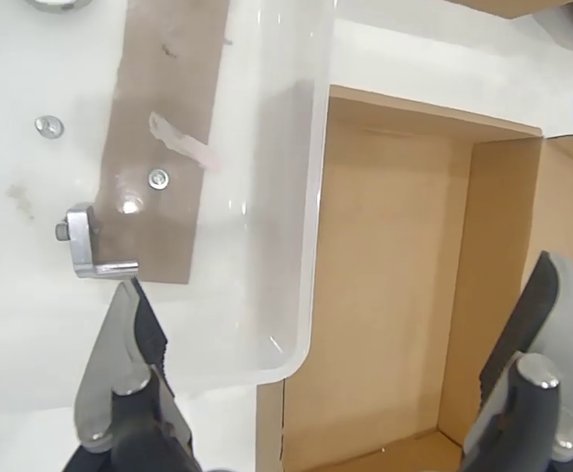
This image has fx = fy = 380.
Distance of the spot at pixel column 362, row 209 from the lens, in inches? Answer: 12.3 in.
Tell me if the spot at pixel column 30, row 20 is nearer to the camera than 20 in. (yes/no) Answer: Yes.
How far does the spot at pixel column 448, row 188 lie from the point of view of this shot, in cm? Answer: 34.4 cm.
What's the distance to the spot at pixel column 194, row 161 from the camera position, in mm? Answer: 263 mm.
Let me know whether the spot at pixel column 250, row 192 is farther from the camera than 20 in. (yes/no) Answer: No.
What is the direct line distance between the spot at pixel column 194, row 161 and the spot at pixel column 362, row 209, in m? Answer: 0.139 m.
